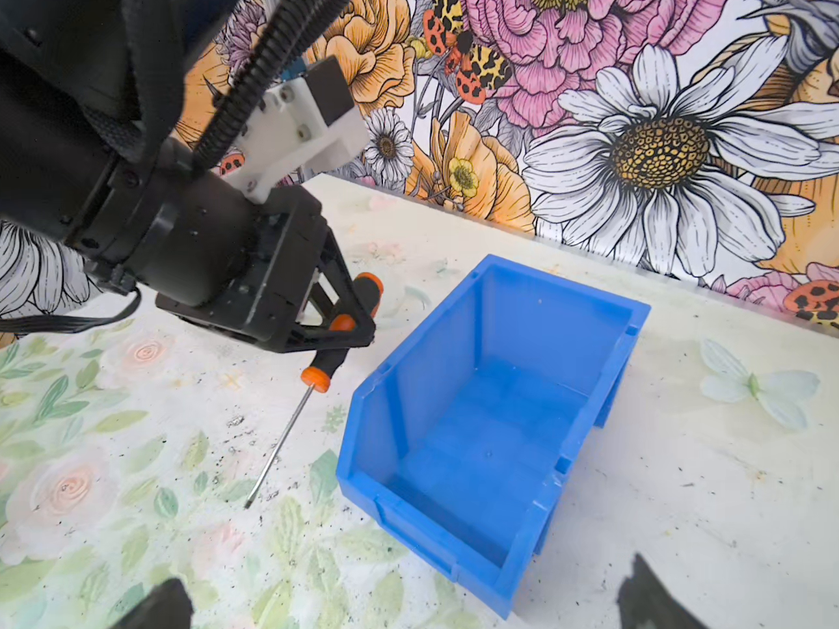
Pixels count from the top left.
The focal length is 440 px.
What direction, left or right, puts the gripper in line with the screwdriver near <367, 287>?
left

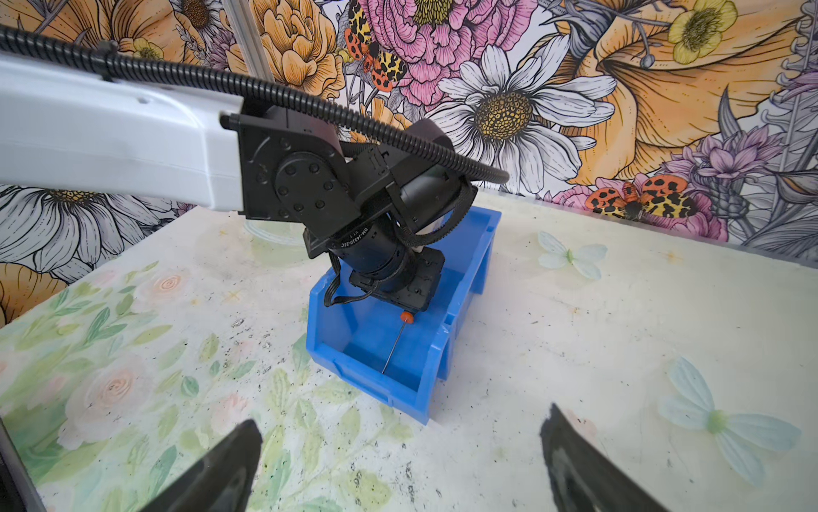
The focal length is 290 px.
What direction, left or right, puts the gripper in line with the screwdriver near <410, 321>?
right

